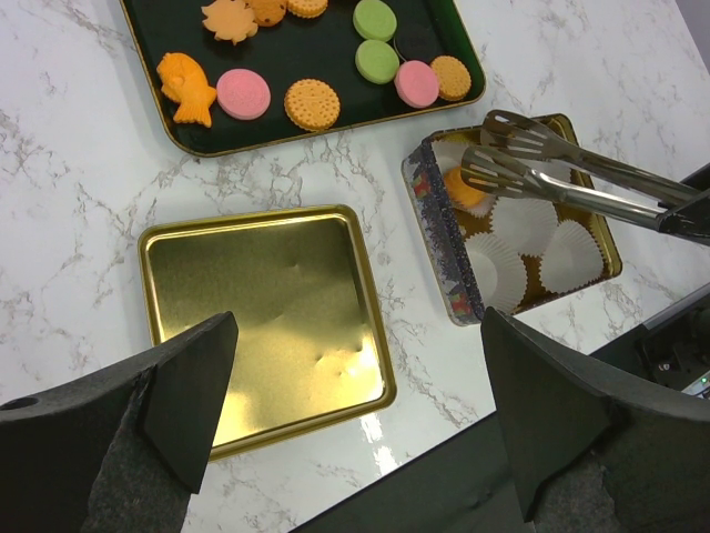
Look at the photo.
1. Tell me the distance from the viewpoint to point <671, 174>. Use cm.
55.0
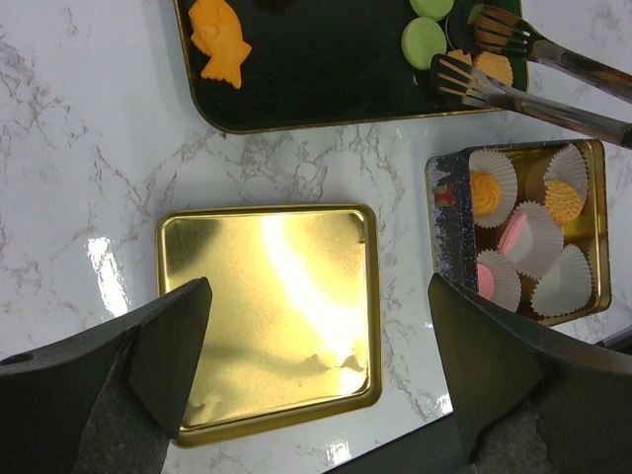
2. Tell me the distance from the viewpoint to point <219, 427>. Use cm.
29.7
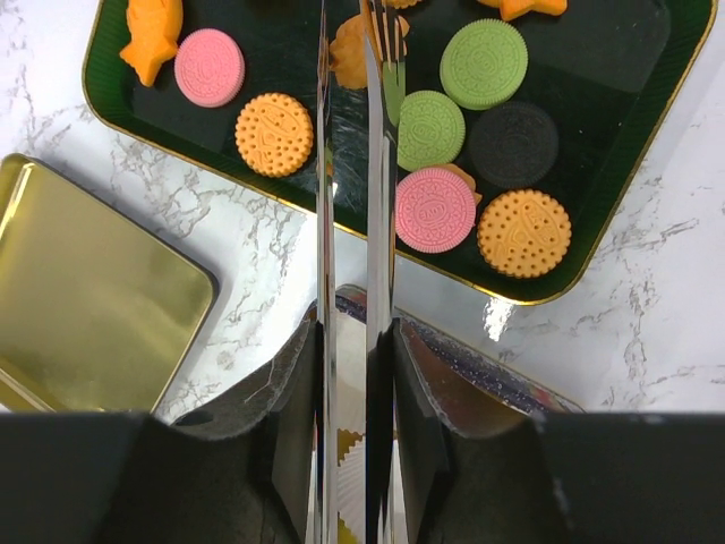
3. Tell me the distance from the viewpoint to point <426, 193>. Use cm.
23.2
